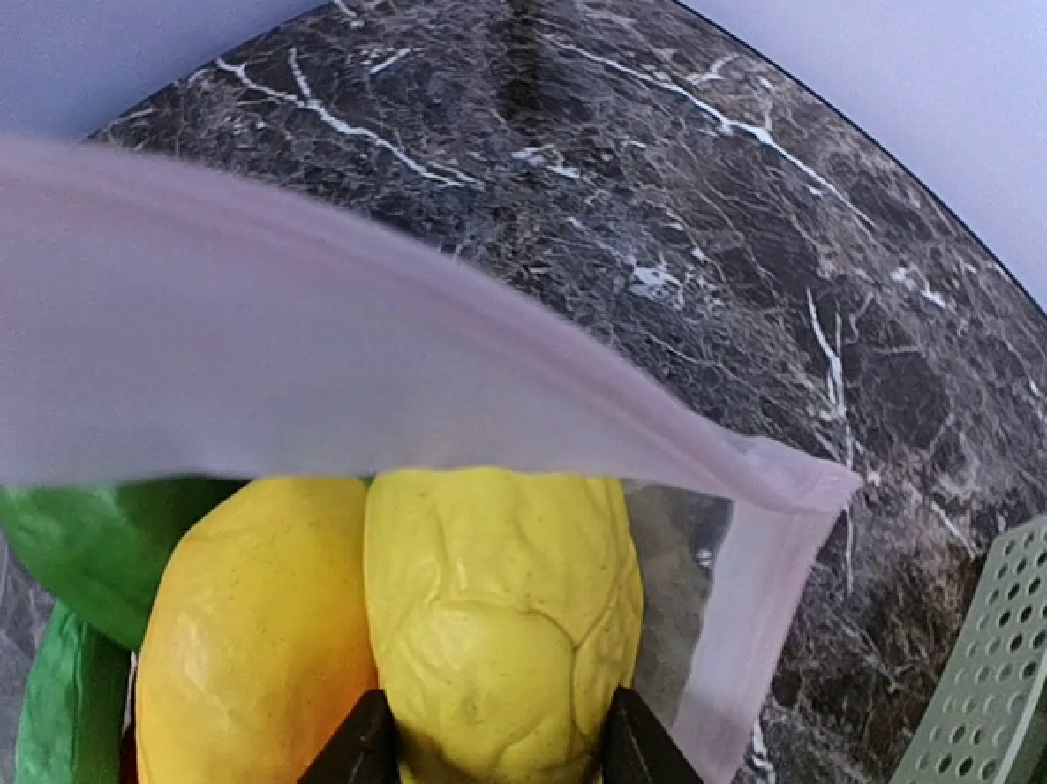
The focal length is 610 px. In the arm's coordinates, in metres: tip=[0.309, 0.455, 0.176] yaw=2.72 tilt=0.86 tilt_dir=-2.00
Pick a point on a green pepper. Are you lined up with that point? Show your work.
Green pepper: at (69, 728)
Going straight down, the gripper lands at: (501, 717)
Gap right in the image ≈ -0.107 m
Gap up in the image ≈ -0.017 m
Image right, in the arm's axes = (cos(yaw), sin(yaw)) = (cos(2.72), sin(2.72)) = (-0.912, 0.409)
Image up, in the arm's axes = (-sin(yaw), cos(yaw)) = (-0.409, -0.912)
Move = gap right × image right + gap up × image up = -0.107 × (-0.912, 0.409) + (-0.017) × (-0.409, -0.912) = (0.105, -0.028) m
Target = tip + move = (0.309, 0.455) + (0.105, -0.028) = (0.414, 0.427) m
Distance to move = √(0.105² + (-0.028)²) = 0.109 m
Lined up (within 0.02 m)? 0.109 ≥ 0.02, so no
